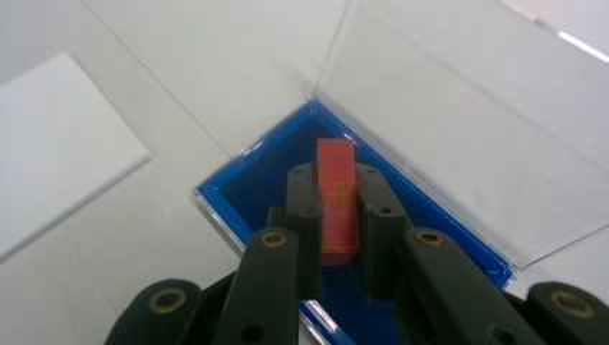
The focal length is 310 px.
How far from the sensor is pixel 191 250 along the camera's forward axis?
0.527 feet

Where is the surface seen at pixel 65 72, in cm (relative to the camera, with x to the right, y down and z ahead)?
(-15.8, -6.6, 20.6)

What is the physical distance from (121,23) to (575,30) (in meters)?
0.338

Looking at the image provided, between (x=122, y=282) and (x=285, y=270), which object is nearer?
(x=285, y=270)

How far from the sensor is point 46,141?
184 mm

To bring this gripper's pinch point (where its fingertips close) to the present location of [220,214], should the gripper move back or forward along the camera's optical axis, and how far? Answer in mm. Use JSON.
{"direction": "forward", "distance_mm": 40}

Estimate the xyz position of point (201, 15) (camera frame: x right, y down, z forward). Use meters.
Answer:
(-0.077, -0.118, 0.234)

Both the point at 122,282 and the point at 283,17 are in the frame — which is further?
the point at 283,17

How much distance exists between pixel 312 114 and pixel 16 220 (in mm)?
167

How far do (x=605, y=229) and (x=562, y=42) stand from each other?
0.140 m

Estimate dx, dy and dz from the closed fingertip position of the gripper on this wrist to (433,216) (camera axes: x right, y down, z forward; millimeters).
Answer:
(54, 15, 40)

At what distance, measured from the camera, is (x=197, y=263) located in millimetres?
158

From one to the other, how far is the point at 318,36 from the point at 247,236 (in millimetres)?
154

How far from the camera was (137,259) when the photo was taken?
15.8 cm

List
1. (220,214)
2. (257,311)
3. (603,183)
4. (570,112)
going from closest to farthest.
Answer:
(257,311) → (220,214) → (603,183) → (570,112)

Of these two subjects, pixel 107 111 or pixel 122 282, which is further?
pixel 107 111

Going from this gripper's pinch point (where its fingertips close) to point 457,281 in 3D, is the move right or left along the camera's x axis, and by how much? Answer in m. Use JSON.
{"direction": "right", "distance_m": 0.019}

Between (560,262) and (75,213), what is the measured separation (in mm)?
258

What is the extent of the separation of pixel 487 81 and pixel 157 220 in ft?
0.736

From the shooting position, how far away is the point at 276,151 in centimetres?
16.8

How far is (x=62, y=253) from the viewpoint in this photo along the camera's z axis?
0.159 metres

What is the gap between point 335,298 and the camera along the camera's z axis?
0.137 meters

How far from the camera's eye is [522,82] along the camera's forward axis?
20.9cm

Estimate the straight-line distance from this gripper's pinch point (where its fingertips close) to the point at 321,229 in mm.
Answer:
35

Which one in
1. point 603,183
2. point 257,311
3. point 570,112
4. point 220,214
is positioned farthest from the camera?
point 570,112

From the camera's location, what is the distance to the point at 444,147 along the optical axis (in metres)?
0.187

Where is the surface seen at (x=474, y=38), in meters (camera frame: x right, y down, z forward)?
(0.124, -0.098, 0.226)
